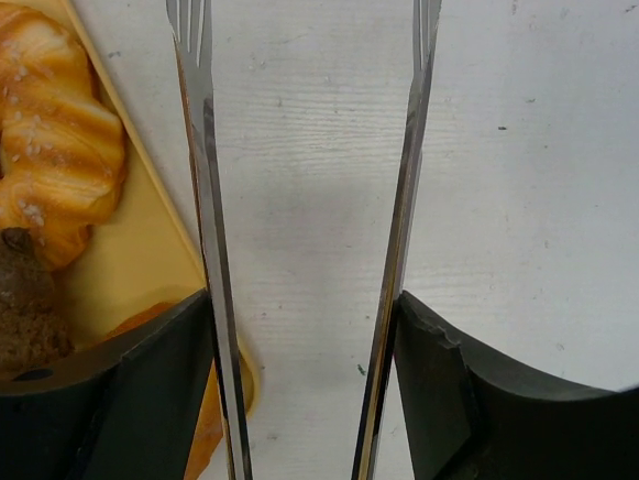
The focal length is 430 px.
Q1. Give me the range from the camera to the spot at pixel 333,301. (Unit: centimeters) Digits only.
A1. 26.2

Q2. From the camera, how far is the spot at pixel 299,120? (Unit: centimeters) Digits only.
A2. 24.7

Q3. Please tell me whether the croissant seen at 53,134 or the spot at pixel 129,434 is farther from the camera.
A3. croissant seen at 53,134

